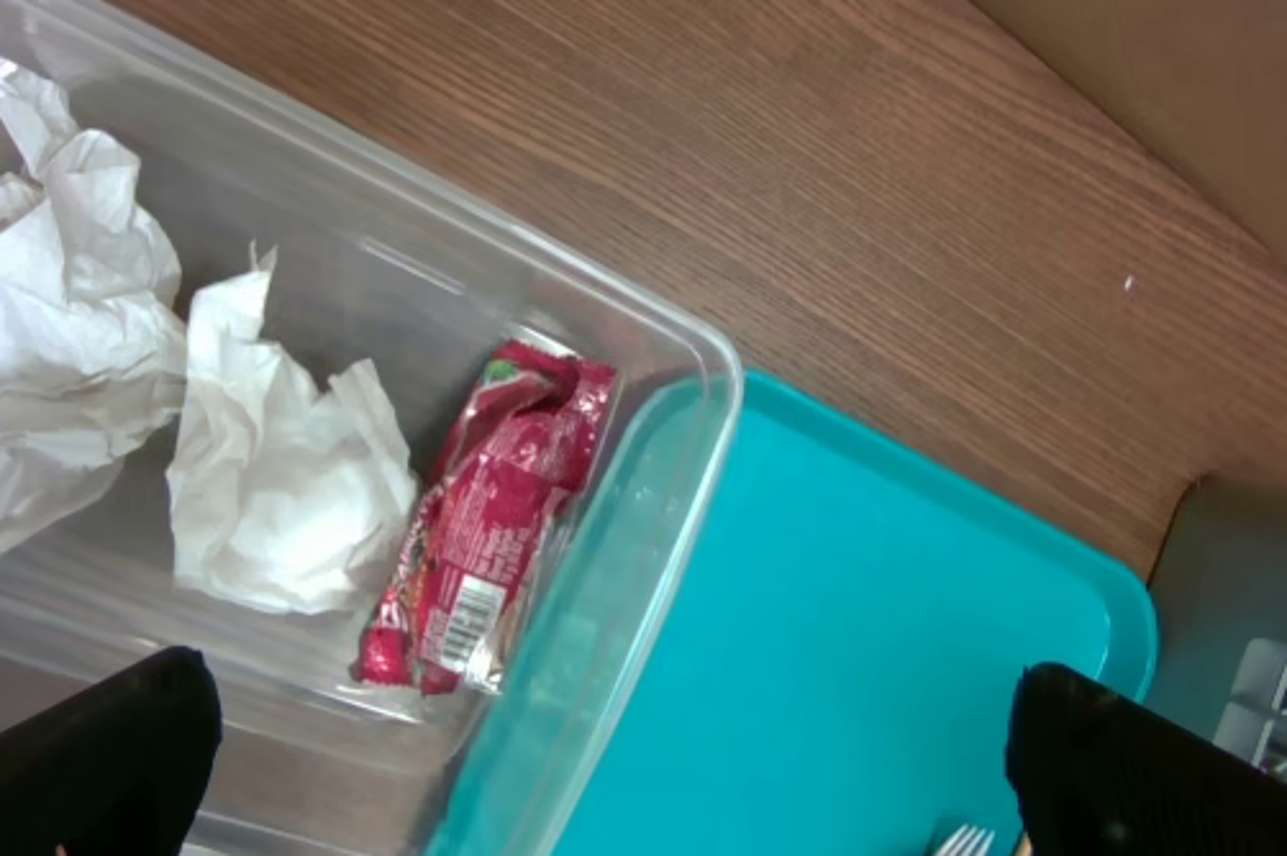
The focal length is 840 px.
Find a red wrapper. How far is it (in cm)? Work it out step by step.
Location: (519, 449)
Endpoints: (419, 685), (560, 357)
Apparent span = sqrt((560 - 419)^2 + (685 - 357)^2) = 357 px
True span ≈ 12.5 cm
Depth = focal length * true span / apparent span = 840 * 12.5 / 357 = 29.4 cm
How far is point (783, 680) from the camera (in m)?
0.370
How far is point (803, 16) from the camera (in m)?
0.358
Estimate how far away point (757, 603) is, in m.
0.364
